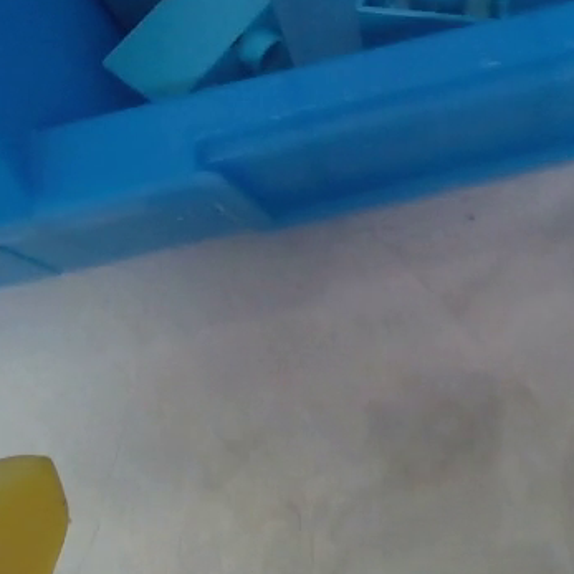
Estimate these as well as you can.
Operator: Which way should I jog the tool to line it up with the blue lego at (x=210, y=32), left or right?
Robot: Left.
Operator: End effector frame, image vertical: up or down toward the blue lego at (x=210, y=32)?
Robot: Up.
Operator: Advance the TCP 2 inches along its approach direction: would it remain short of the blue lego at (x=210, y=32)? (yes/no)
Robot: Yes.
